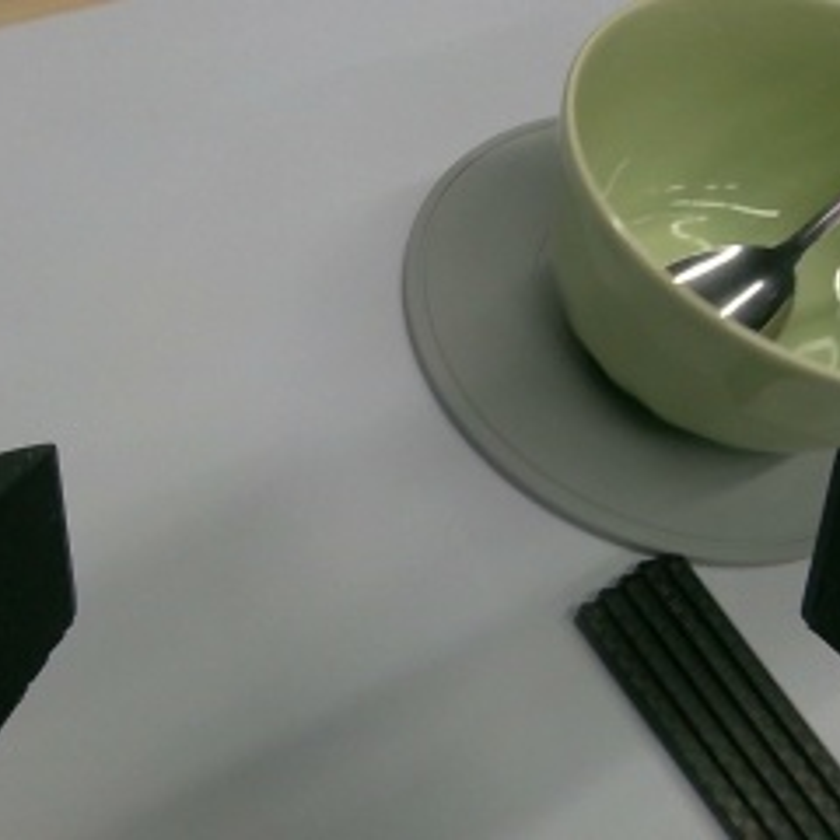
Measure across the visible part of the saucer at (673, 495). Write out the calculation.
Real size ~ 13.8 cm
Edge pixels: (434, 191), (745, 561)
Size in the image = sqrt((745 - 434)**2 + (561 - 191)**2) = 483 px
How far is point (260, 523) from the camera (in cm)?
18.5
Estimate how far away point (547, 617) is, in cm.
18.0
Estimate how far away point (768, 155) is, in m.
0.22
